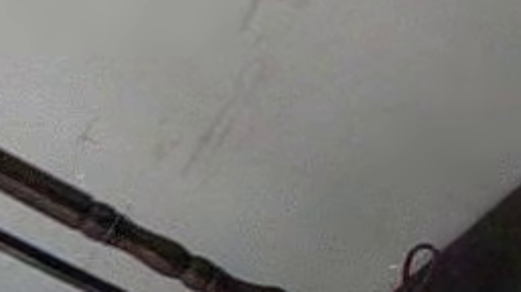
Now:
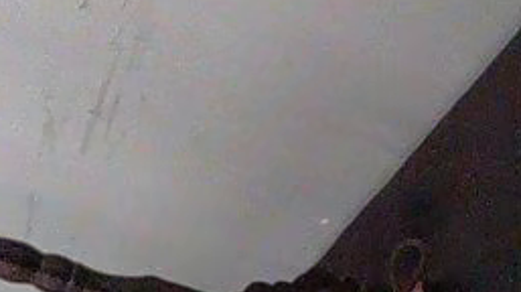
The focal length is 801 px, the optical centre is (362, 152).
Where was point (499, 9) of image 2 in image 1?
out of view
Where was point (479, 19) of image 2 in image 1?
out of view
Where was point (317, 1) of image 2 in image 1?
[426, 63]
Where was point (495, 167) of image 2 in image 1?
out of view
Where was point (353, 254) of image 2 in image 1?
out of view
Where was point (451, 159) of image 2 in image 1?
out of view
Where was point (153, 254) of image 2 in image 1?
hidden
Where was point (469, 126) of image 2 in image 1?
out of view
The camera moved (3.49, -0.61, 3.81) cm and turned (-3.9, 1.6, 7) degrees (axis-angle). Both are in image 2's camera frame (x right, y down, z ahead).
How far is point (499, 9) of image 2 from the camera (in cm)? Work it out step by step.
In image 1: out of view, so can't triangulate
Estimated depth ~ 37.6 cm
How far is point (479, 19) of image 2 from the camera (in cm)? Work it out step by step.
In image 1: out of view, so can't triangulate
Estimated depth ~ 38.1 cm
